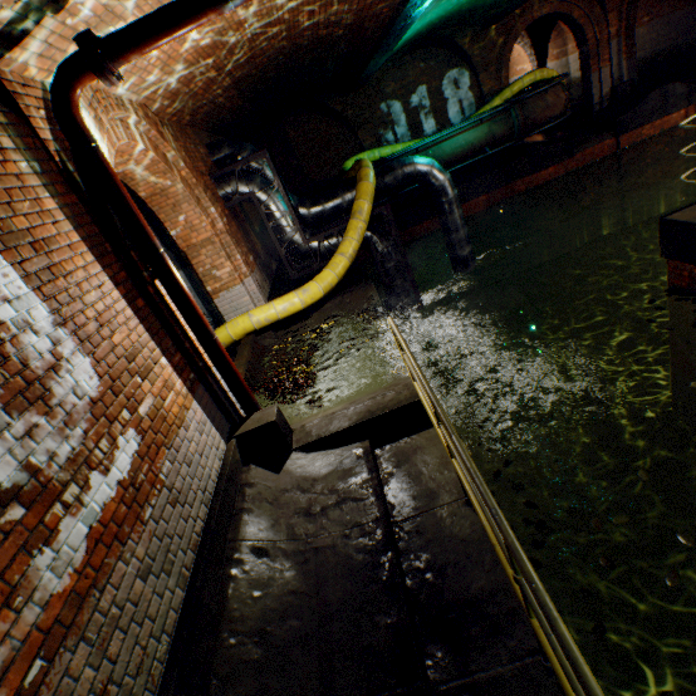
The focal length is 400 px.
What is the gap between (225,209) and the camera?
349 inches

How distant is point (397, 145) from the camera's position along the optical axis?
14109 mm

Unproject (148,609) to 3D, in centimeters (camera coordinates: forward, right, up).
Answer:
(248, -126, -167)

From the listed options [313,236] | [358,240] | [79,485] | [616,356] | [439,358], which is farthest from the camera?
[616,356]

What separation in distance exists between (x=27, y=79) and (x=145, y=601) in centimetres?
441

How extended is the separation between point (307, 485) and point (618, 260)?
55.6 ft

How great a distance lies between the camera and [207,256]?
762cm

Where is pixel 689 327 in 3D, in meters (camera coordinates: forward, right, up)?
(6.99, 5.89, 0.34)

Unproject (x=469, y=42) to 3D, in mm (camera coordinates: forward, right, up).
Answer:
(14767, 4310, 10836)

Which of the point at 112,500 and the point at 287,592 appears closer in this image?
the point at 112,500

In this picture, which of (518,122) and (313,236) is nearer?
(313,236)

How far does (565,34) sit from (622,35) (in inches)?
454

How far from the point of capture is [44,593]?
1.93 meters

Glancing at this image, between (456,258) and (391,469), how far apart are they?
831 centimetres

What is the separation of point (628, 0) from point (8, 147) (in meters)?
21.2

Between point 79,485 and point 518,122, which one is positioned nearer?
point 79,485

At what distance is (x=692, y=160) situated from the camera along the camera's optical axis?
52.2 feet

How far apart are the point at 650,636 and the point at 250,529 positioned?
22.0 feet

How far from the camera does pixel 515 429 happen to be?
10.8 meters

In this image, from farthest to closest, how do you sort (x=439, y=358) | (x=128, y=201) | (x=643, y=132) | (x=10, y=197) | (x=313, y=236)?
(x=643, y=132), (x=439, y=358), (x=313, y=236), (x=128, y=201), (x=10, y=197)

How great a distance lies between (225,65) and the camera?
6.92m

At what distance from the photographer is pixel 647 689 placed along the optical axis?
5493mm

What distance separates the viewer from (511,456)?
9974mm
